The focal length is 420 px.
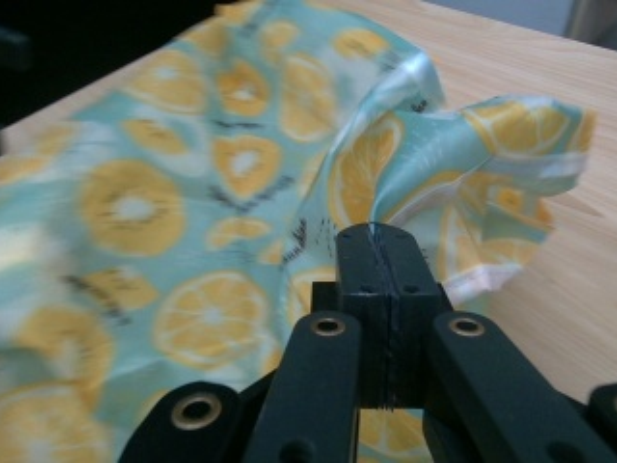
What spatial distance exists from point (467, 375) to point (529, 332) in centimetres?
18.5

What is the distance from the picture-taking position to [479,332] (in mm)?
67

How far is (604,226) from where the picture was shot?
0.795ft

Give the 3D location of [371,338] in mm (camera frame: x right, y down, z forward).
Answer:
(12, 21, 80)

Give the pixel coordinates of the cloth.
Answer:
[216,193]

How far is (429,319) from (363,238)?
3.5 centimetres

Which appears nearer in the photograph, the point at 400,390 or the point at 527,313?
the point at 400,390

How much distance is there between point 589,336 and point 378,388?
0.181 metres

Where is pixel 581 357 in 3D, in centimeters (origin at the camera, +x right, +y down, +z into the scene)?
(13.6, 6.3, 19.9)

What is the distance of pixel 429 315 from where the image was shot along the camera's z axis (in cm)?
7.8

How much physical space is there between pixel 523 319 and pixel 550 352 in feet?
0.068

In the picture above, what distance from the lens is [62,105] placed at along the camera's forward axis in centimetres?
46.4

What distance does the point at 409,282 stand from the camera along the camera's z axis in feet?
0.268

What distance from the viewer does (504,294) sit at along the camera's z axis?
0.229 m

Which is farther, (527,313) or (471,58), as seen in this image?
(471,58)

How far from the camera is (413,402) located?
0.265 ft

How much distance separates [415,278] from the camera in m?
0.083

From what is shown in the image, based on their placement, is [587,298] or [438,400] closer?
[438,400]
